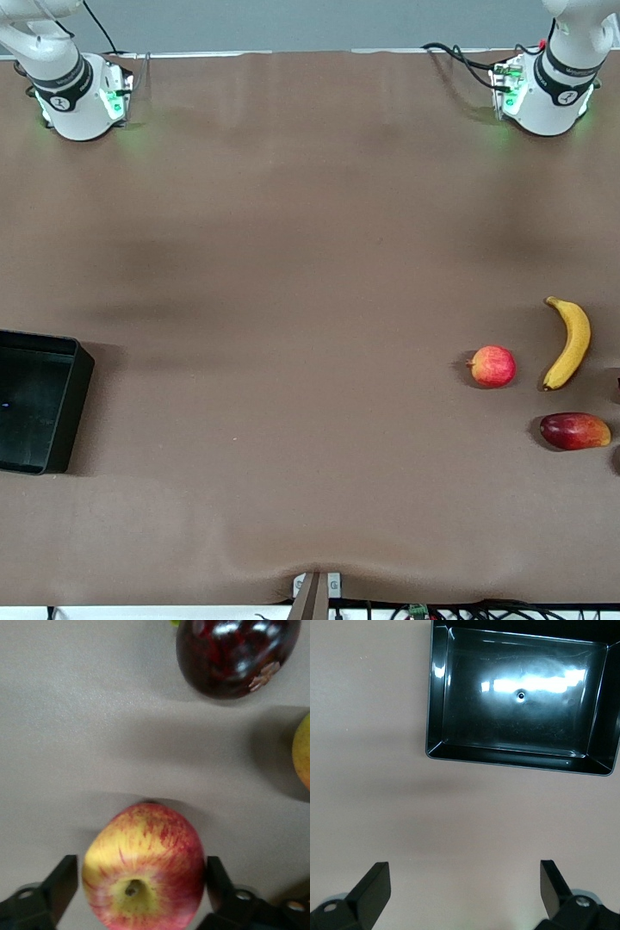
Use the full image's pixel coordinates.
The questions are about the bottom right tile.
Along the hand's own axes, what displacement gets it to the box at pixel (435, 698)?
A: left by 69 millimetres, up by 158 millimetres, forward by 316 millimetres
B: right by 69 millimetres, up by 158 millimetres, forward by 316 millimetres
C: right by 69 millimetres, down by 158 millimetres, forward by 316 millimetres
D: left by 69 millimetres, down by 158 millimetres, forward by 316 millimetres
A
